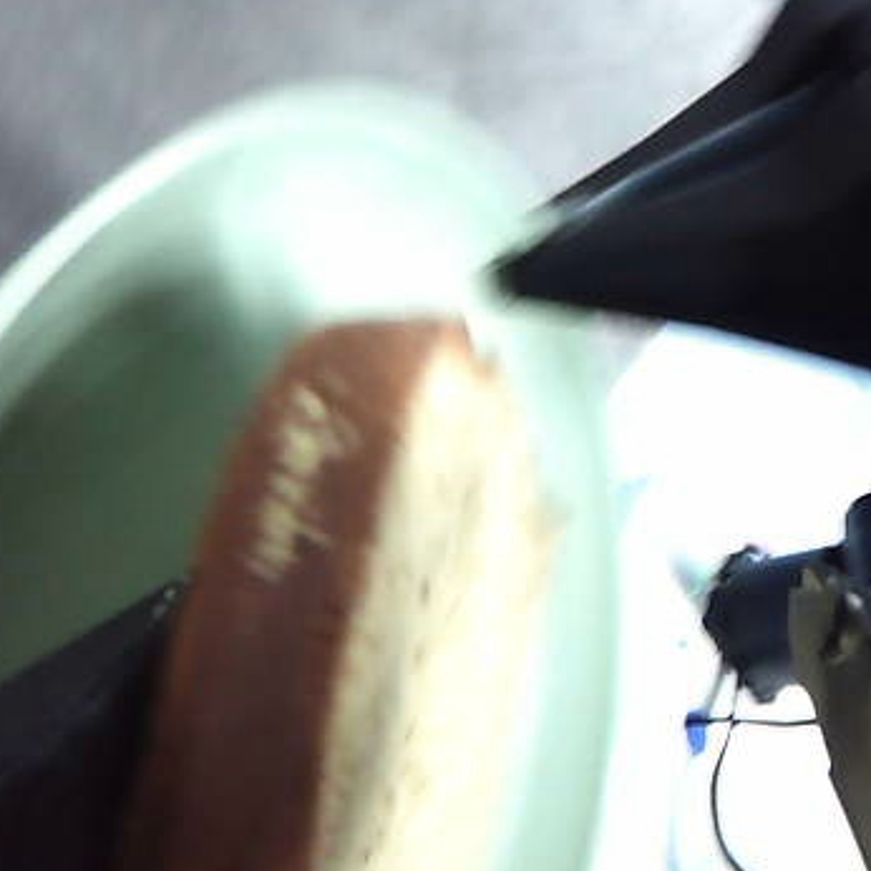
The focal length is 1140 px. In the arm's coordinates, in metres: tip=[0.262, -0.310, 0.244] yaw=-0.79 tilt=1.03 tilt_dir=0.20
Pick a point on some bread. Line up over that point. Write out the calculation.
Bread: pixel (388, 628)
Spot straight below the gripper: (504, 604)
Offset right in the picture ≈ -0.029 m
Offset up in the picture ≈ -0.011 m
Picture right, in the arm's axes = (cos(yaw), sin(yaw)) = (cos(-0.79), sin(-0.79)) = (0.704, -0.710)
Picture up, in the arm's axes = (-sin(yaw), cos(yaw)) = (0.710, 0.704)
Move = offset right * picture right + offset up * picture up = -0.029 * (0.704, -0.710) + (-0.011) * (0.710, 0.704) = (-0.028, 0.013) m
New position = tip + move = (0.262, -0.310) + (-0.028, 0.013) = (0.234, -0.297) m
Distance to move = sqrt((-0.028)^2 + 0.013^2) = 0.031 m
Lined up already (within 0.02 m)? 0.031 >= 0.02, so no
